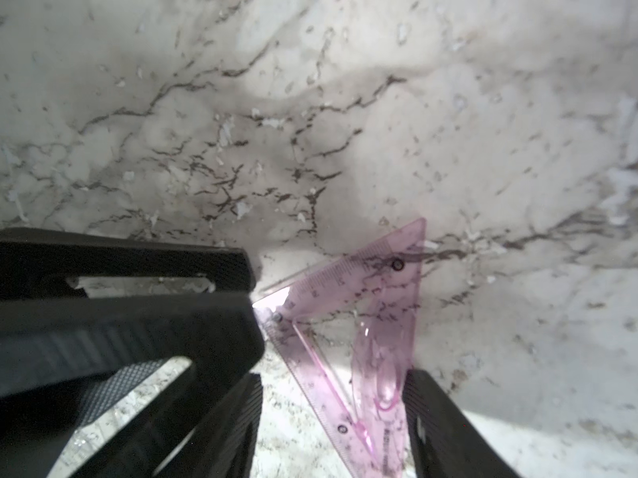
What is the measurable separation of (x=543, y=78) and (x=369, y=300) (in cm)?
7.4

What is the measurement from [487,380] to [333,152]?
0.09 m

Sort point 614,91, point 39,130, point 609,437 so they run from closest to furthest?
point 614,91, point 609,437, point 39,130

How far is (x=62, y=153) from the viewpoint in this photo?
113 millimetres

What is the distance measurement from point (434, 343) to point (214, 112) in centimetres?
10.4

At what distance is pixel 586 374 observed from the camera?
0.08 metres

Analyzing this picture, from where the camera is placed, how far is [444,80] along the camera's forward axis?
71 millimetres

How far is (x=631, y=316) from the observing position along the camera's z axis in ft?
0.24

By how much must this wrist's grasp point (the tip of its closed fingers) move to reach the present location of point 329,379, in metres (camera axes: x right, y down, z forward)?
(0.001, 0.001, 0.010)

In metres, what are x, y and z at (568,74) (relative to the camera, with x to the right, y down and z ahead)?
(0.061, -0.037, 0.063)

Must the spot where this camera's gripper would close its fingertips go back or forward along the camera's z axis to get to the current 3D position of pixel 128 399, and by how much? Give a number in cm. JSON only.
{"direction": "forward", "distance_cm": 4.5}

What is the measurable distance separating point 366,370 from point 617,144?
0.311ft

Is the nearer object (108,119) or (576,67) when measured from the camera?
(576,67)

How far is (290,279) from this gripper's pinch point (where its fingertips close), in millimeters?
39

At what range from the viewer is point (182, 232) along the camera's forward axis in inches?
4.21

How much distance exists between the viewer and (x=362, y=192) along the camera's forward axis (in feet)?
0.28

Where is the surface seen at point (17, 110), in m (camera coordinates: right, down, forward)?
(-0.124, -0.049, 0.114)

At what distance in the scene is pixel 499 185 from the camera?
73mm

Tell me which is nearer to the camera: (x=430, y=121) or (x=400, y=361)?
(x=430, y=121)

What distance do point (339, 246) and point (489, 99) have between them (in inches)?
2.24

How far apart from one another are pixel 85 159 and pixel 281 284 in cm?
9.3

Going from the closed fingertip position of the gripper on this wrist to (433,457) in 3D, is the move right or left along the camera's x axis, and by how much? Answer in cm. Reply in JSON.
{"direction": "right", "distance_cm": 3.0}

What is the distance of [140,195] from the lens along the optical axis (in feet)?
0.35

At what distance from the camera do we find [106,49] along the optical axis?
0.10 meters

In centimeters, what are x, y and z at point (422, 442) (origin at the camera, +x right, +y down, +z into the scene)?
(3.2, 5.9, 8.2)

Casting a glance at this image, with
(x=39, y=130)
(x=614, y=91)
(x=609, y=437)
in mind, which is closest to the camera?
(x=614, y=91)
